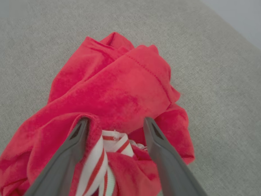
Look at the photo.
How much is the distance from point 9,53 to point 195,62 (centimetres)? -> 30.2
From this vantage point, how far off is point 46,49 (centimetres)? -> 19.8
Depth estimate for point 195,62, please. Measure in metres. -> 0.210
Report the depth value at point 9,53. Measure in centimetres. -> 19.7
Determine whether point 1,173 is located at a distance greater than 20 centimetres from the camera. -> No.
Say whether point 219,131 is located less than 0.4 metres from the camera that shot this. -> Yes.
